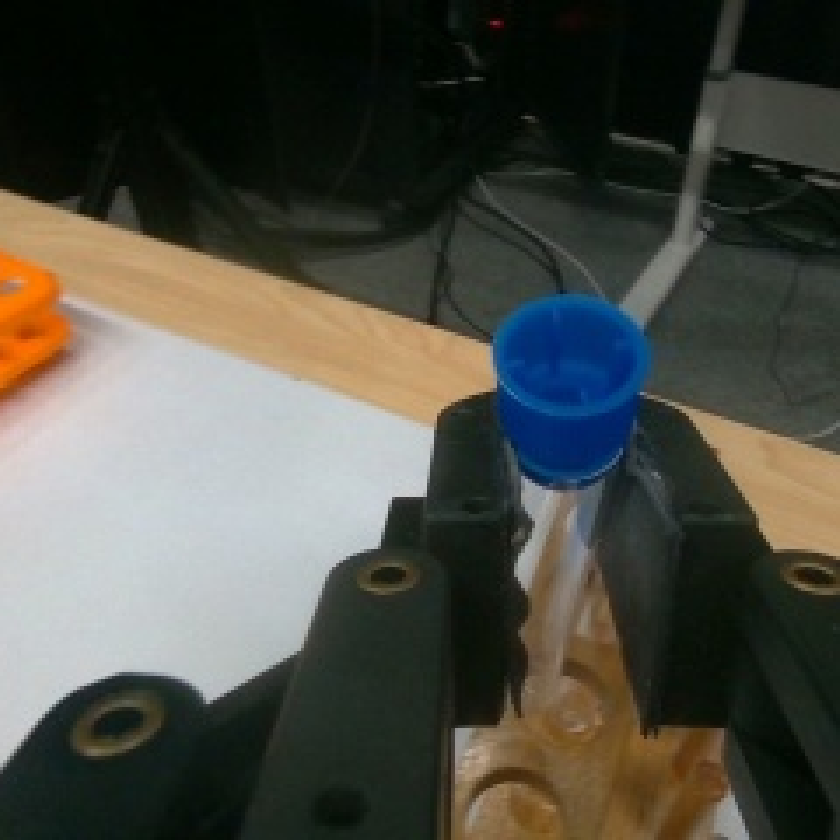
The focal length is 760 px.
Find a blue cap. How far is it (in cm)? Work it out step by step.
Pixel: (568, 341)
Edge pixels: (572, 295), (572, 484)
Size in the image = 484 - 295 = 189 px
Actual size ~ 1.9 cm
Depth = focal length * actual size / size in the image = 760 * 1.9 / 189 = 7.6 cm
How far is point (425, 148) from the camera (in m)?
1.68
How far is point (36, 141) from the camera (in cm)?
138.5
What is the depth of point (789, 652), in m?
0.06
